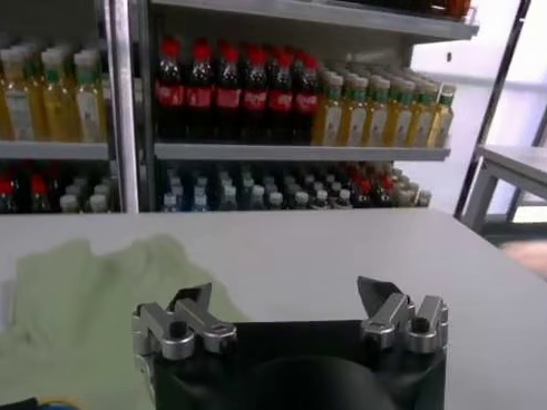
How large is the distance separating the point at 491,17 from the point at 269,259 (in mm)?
1776

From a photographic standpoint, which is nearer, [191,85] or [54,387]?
[54,387]

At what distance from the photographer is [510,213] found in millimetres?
2233

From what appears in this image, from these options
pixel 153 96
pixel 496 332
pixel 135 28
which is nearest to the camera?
pixel 496 332

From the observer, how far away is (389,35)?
1.319 metres

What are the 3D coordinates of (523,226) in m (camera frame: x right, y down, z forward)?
(1.578, 0.137, 2.292)

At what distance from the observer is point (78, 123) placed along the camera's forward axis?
88.9cm

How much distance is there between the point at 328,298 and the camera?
1.121 feet

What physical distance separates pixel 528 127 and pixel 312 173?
59.20 inches

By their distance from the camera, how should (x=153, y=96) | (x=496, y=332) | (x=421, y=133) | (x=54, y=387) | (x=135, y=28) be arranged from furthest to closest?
(x=421, y=133) → (x=153, y=96) → (x=135, y=28) → (x=496, y=332) → (x=54, y=387)

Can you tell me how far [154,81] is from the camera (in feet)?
2.952

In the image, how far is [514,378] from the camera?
0.276 m

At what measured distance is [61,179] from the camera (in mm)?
1022

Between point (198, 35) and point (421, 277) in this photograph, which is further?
point (198, 35)

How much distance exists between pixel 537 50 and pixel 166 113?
74.51 inches

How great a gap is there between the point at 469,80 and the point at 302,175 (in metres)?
1.060

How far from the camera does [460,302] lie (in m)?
0.354

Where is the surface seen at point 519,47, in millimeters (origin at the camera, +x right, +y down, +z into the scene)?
(1202, -768, 1777)

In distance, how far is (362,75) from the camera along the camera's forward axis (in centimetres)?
108.6

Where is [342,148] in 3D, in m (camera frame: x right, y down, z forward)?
(0.196, -0.159, 1.044)

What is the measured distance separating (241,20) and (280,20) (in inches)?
5.02

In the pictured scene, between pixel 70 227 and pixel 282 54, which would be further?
pixel 282 54

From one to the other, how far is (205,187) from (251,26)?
540mm
